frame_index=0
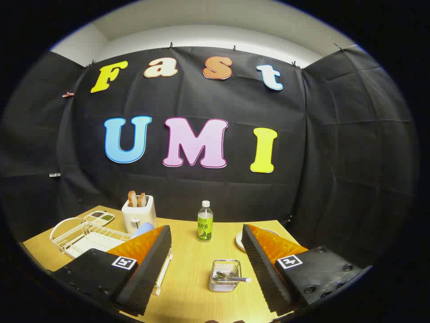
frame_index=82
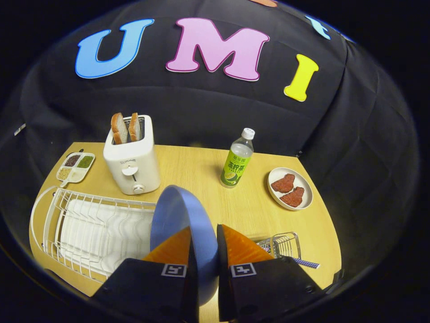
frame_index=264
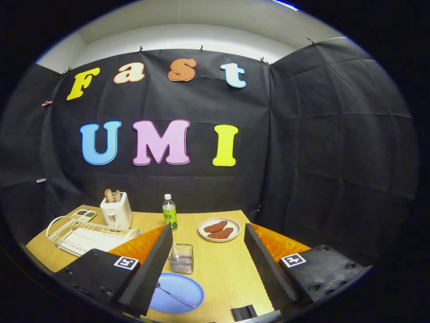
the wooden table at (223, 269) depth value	0.359 meters
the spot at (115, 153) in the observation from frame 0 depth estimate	0.702 meters
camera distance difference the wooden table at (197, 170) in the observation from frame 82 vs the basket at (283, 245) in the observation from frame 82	0.161 meters
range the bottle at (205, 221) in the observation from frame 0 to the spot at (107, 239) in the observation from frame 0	0.407 meters
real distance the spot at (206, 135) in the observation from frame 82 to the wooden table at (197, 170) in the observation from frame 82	0.223 meters
